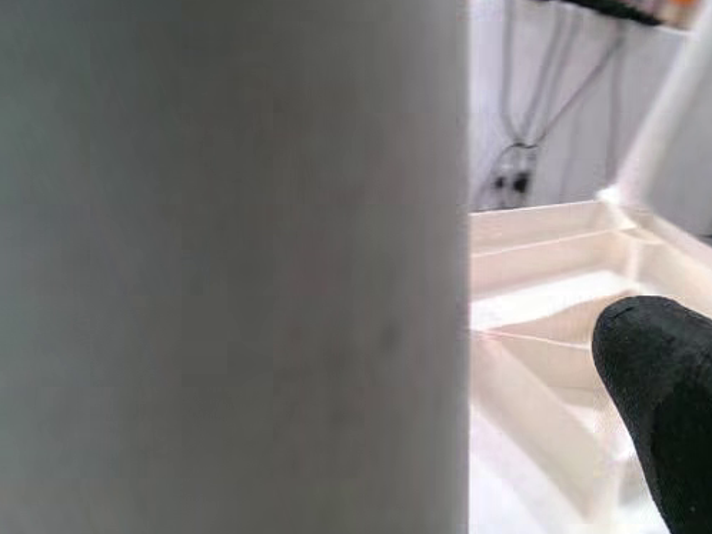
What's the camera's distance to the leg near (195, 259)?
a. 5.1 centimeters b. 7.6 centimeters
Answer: a
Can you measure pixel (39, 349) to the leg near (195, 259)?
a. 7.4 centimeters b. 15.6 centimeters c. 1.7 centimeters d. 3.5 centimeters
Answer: c
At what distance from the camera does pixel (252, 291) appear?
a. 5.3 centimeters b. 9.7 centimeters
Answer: a
